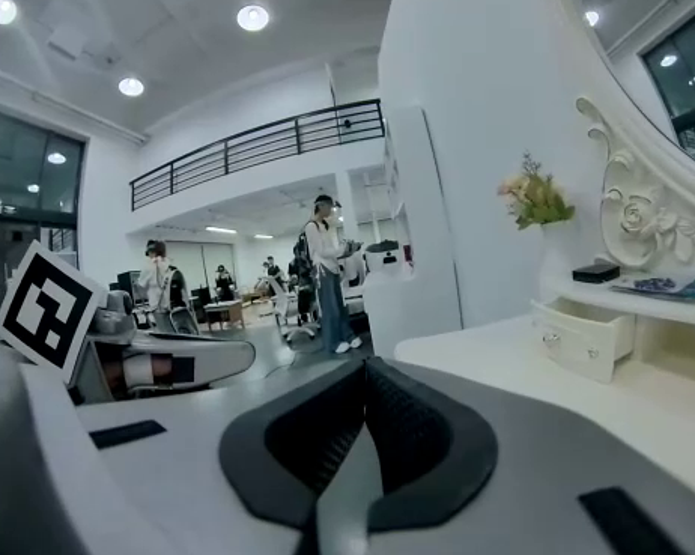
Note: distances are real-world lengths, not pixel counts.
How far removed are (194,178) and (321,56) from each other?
3.253 metres

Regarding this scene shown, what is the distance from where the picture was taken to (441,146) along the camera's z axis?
108.5 centimetres

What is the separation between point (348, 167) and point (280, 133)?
138.1 cm

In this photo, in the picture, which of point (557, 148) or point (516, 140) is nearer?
point (557, 148)

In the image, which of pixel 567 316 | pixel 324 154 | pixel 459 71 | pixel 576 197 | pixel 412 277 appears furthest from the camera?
pixel 324 154

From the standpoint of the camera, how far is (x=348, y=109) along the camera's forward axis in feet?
10.685

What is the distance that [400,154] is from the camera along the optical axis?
4.126 feet

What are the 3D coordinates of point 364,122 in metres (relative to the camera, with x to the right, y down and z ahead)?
(0.252, -2.541, 3.221)

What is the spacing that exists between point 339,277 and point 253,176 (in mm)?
2543

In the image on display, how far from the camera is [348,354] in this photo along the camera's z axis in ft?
7.096

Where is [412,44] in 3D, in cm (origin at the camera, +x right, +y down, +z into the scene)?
(40.7, -152.9, 100.6)

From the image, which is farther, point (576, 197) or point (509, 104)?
point (509, 104)

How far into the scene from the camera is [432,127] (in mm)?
1140

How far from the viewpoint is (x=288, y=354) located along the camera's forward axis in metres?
2.464

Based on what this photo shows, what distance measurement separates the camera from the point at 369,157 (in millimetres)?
3217

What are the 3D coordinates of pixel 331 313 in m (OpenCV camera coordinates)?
(-0.154, 0.352, 2.228)

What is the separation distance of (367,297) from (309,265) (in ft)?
3.601

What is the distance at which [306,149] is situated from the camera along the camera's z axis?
134.30 inches

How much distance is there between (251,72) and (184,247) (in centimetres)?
372.2

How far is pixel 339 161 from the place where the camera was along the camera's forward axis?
10.776 ft

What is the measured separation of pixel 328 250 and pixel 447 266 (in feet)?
3.980

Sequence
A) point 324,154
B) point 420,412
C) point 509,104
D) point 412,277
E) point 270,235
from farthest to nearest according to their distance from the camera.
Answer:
point 270,235 → point 324,154 → point 412,277 → point 509,104 → point 420,412

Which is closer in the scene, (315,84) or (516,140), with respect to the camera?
(516,140)
